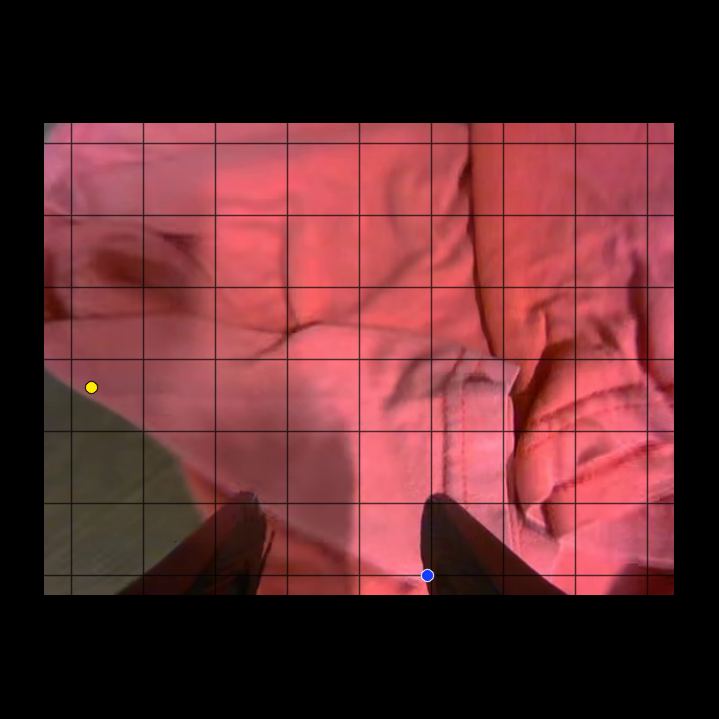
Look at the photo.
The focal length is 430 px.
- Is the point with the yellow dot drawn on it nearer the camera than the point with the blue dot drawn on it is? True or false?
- False.
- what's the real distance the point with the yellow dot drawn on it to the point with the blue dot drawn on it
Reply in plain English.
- It's about 13.3 centimeters.
